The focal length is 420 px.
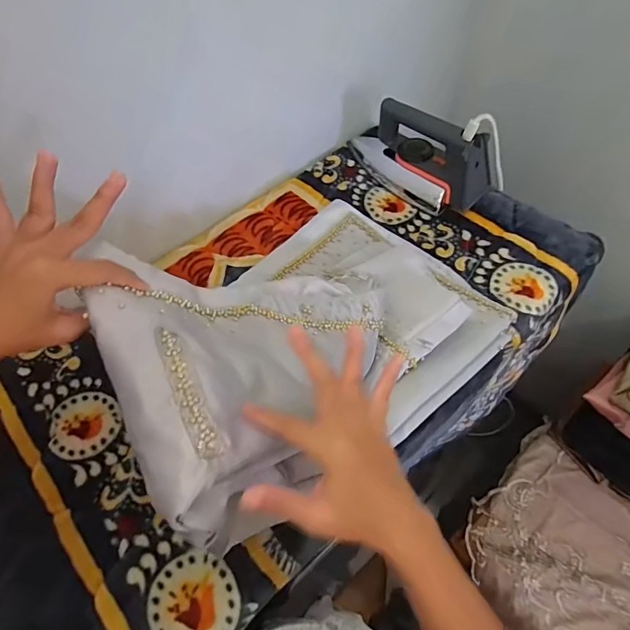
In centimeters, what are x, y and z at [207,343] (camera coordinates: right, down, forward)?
(-8.5, 2.3, 33.5)

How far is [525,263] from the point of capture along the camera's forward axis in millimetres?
548

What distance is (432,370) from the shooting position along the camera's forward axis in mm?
449

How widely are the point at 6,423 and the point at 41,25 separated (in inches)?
20.19

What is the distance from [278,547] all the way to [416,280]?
0.313 metres

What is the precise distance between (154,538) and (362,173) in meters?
0.552

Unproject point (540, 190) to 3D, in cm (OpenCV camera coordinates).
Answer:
(47.9, -26.6, 90.3)

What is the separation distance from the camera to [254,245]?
1.926ft

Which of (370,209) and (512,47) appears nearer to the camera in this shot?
(370,209)

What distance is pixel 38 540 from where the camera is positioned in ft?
1.354

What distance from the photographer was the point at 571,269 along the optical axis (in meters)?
0.537

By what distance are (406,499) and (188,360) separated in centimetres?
17.7

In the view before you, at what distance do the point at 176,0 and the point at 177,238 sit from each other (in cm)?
44.7

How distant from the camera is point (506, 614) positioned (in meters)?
0.737

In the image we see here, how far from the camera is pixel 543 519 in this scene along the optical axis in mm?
778

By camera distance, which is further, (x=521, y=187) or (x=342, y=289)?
(x=521, y=187)

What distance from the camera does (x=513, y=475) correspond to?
0.823 m

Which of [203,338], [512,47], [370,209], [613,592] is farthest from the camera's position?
[512,47]

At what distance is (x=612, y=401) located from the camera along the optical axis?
0.679 metres

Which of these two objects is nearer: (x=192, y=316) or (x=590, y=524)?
(x=192, y=316)

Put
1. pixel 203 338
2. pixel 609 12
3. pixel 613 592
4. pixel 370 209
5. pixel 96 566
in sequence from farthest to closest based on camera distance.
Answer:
pixel 609 12, pixel 613 592, pixel 370 209, pixel 96 566, pixel 203 338

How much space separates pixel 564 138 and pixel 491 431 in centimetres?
82.4

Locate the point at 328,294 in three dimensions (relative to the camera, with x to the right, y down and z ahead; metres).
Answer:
(0.014, -0.022, 0.453)
